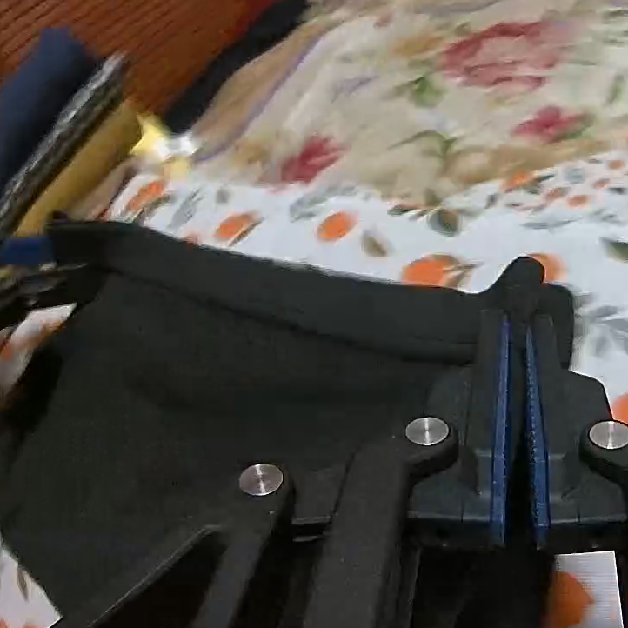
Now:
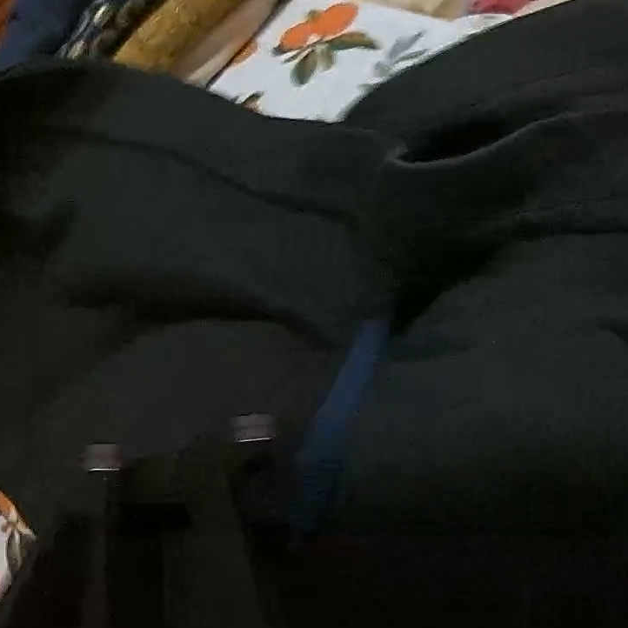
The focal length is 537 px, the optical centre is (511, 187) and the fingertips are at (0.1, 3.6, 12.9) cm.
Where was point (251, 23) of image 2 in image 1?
[108, 195]
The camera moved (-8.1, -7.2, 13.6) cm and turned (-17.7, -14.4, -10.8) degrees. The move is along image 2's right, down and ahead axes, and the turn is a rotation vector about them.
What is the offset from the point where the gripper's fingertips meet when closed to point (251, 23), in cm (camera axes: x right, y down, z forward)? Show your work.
Match in image 1: (108, 195)
Lens distortion: too large to triangulate
Depth by eye ≈ 24.8 cm
Right of the camera ≈ -13.6 cm
Down from the camera ≈ -8.6 cm
From the fingertips = (right, down, depth) - fingertips = (-13.6, -8.6, 24.8) - (0.1, 3.6, 12.9) = (-13.7, -12.2, 11.9) cm
If I closed now, would that point be between the fingertips? no
